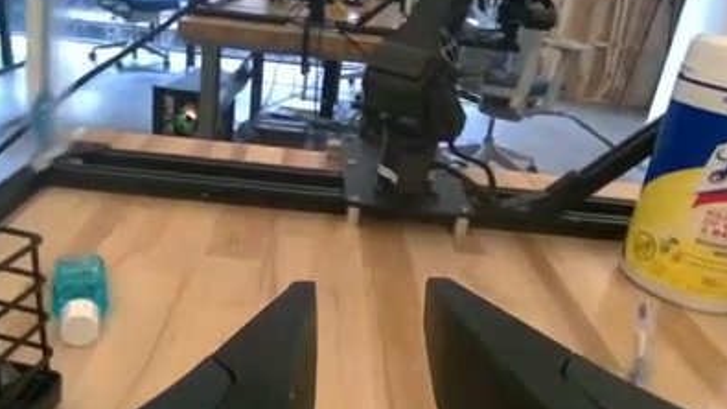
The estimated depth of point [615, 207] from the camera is sixty-five centimetres.
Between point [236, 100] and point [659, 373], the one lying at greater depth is point [236, 100].
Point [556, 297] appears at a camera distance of fifty centimetres.
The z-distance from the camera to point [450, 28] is fifty-seven centimetres.
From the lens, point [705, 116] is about forty-seven centimetres away.
